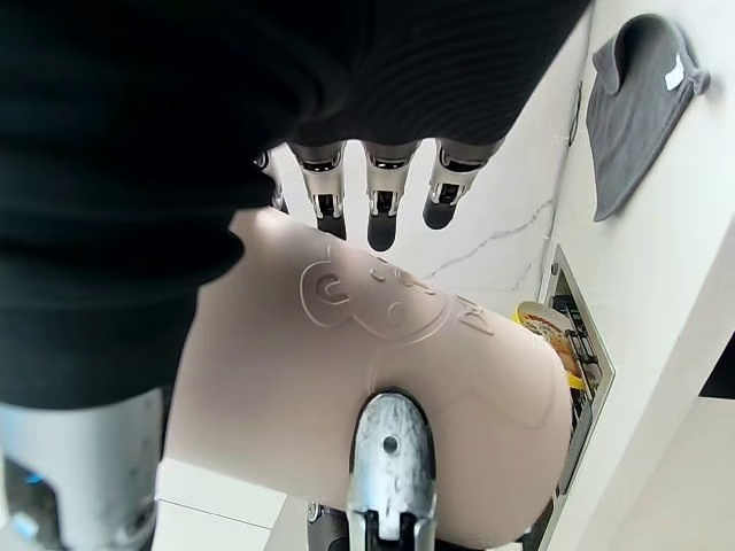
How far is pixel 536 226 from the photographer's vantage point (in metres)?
0.82

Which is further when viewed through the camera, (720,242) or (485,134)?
(720,242)

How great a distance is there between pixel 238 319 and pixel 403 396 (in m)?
0.04

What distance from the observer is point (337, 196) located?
14.6 centimetres

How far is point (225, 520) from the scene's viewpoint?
1.20 metres

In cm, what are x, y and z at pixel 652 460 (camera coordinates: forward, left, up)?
(38.3, -32.1, -18.1)

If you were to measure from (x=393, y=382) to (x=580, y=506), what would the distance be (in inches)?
23.08

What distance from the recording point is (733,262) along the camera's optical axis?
0.889ft

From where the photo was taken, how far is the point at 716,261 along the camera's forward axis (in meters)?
0.28

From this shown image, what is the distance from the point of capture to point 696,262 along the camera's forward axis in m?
0.30

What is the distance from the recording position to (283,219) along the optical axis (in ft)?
0.35

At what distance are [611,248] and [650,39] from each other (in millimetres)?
239

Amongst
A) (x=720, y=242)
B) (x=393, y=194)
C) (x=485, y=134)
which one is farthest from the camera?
(x=720, y=242)

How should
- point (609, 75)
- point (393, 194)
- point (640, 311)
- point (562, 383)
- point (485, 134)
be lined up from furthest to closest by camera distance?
1. point (609, 75)
2. point (640, 311)
3. point (393, 194)
4. point (562, 383)
5. point (485, 134)

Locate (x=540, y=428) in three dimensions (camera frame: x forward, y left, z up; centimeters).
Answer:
(9.6, -5.0, -3.6)

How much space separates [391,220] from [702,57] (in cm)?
36.2

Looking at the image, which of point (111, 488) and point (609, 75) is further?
point (609, 75)

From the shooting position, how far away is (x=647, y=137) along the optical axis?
1.296 ft

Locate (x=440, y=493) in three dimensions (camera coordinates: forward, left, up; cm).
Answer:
(9.0, -2.2, -5.0)

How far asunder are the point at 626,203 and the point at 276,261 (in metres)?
0.52

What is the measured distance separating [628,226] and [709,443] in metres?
0.26

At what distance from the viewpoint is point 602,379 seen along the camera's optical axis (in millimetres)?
464
